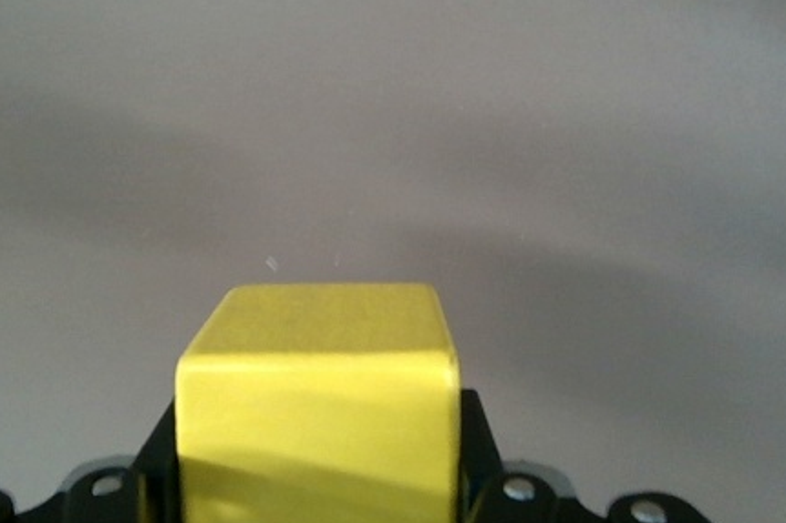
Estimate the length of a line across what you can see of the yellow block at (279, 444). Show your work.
Actual span ≈ 5.1 cm
Opposite edges: (179, 444), (456, 444)
Span in pixels = 456 − 179 = 277 px
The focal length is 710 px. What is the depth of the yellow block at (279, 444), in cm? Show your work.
Depth = focal length × actual span / span in pixels = 710 × 5.1 / 277 = 13.1 cm
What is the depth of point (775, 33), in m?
0.29
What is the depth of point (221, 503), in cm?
12.9
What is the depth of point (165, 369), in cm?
35.4
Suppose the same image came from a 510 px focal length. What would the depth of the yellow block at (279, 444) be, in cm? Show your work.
Depth = focal length × actual span / span in pixels = 510 × 5.1 / 277 = 9.4 cm
